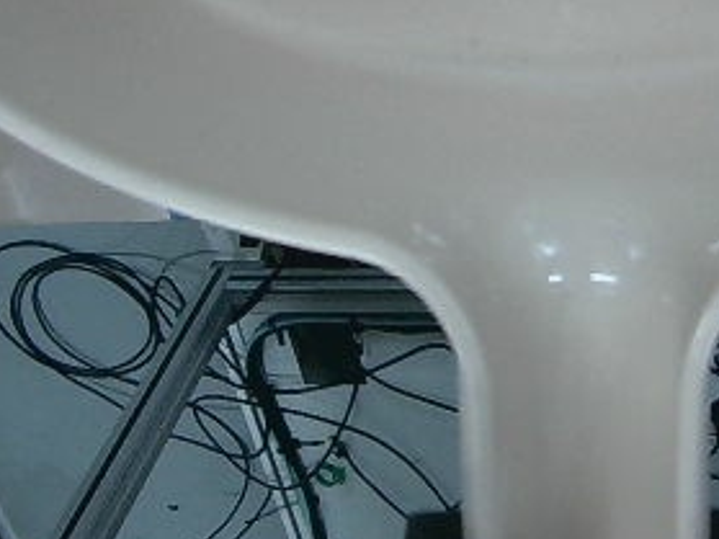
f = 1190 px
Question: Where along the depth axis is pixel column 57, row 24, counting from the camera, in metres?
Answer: Maybe 0.170 meters.

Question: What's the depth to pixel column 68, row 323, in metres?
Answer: About 1.850 meters from the camera.

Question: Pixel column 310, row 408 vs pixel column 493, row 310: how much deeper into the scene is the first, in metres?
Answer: Roughly 1.526 meters farther from the camera.

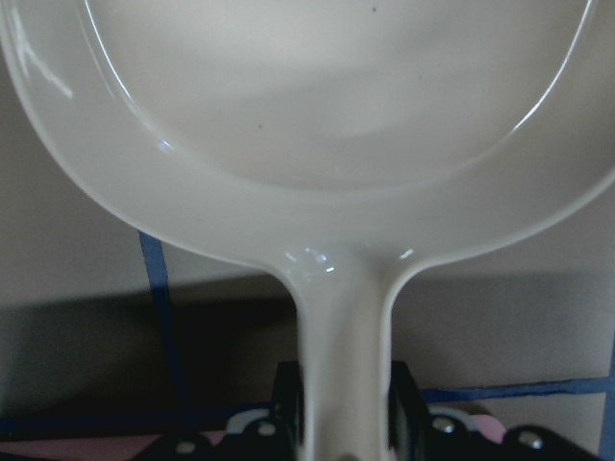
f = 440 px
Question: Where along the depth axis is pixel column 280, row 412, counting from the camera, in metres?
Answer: Maybe 0.123 meters.

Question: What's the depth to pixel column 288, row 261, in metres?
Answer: About 0.151 meters from the camera.

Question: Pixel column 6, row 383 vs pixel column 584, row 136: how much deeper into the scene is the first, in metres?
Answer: Roughly 0.086 meters farther from the camera.

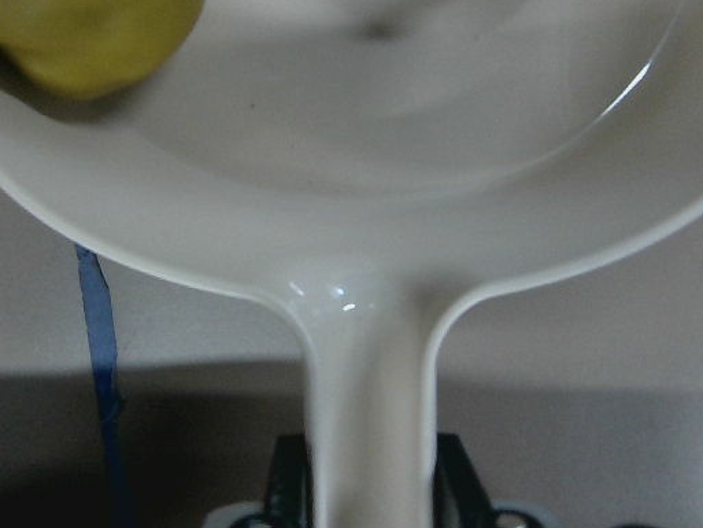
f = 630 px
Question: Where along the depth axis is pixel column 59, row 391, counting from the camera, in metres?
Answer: Maybe 0.234 meters.

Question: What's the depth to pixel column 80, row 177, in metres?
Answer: About 0.155 meters from the camera.

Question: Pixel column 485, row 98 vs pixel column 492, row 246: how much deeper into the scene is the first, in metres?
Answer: Roughly 0.030 meters farther from the camera.

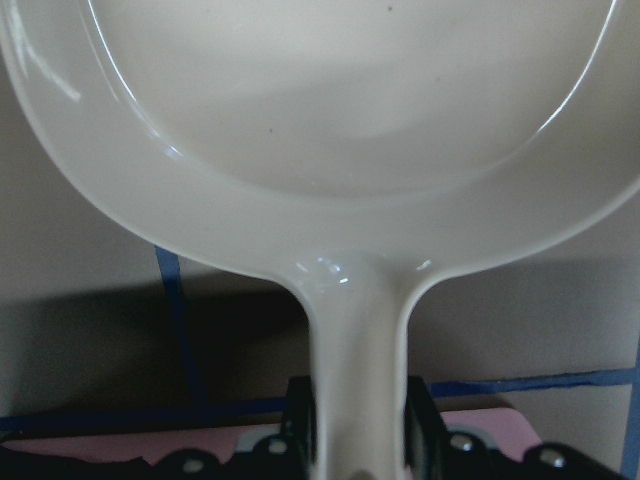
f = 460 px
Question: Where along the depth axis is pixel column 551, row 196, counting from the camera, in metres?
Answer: Maybe 0.162 meters.

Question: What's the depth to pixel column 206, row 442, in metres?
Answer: About 0.246 meters from the camera.

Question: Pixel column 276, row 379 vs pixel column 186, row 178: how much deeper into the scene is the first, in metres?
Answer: Roughly 0.057 meters farther from the camera.

